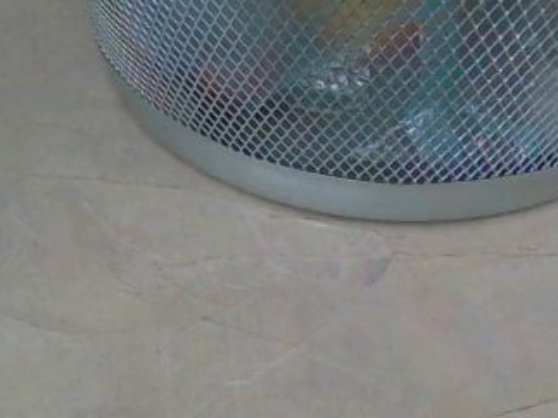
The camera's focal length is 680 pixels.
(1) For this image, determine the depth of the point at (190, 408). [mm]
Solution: 159 mm.
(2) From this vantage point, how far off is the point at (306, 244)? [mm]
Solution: It's about 189 mm away.
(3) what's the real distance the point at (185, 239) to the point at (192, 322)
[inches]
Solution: Looks like 1.1 in.
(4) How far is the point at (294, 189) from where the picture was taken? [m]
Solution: It's about 0.193 m away.
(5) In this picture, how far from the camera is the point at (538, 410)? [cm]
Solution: It's roughly 15.2 cm from the lens.
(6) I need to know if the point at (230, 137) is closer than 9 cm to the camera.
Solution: No.
